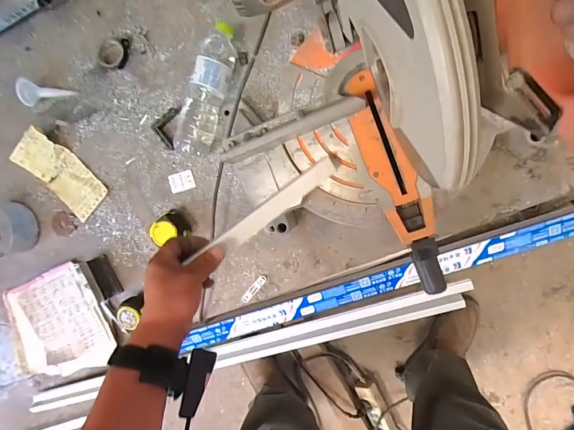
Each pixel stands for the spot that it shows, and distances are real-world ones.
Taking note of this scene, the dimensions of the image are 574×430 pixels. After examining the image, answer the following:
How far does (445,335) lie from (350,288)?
10.13 inches

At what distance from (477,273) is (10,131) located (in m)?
1.209

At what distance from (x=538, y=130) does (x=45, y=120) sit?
0.833 m

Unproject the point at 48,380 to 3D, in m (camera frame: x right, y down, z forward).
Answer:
(-0.836, 0.580, 1.168)

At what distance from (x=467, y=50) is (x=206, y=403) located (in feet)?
3.659

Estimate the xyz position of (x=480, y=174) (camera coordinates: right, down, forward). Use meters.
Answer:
(0.328, -0.069, 0.566)

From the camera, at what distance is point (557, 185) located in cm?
56.0

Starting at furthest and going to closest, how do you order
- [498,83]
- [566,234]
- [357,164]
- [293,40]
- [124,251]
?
[566,234], [124,251], [293,40], [357,164], [498,83]

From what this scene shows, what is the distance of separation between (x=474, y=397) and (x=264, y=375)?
1.650 ft

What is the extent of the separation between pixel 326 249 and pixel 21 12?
0.822m

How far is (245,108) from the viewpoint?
2.003ft

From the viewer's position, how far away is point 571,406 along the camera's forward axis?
0.861 metres

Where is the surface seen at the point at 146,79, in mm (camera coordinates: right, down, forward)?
(-283, -273, 669)

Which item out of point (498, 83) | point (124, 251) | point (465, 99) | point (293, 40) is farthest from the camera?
point (124, 251)

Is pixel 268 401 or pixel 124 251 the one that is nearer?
pixel 124 251

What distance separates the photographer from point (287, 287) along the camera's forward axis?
630 mm

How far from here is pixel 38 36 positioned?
74.1 cm

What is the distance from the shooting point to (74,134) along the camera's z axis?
704mm

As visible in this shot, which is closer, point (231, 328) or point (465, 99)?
point (465, 99)

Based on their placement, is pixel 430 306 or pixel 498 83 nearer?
pixel 498 83

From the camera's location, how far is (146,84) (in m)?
0.670

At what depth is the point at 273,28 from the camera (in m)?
0.621

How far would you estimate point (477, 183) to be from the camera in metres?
0.568
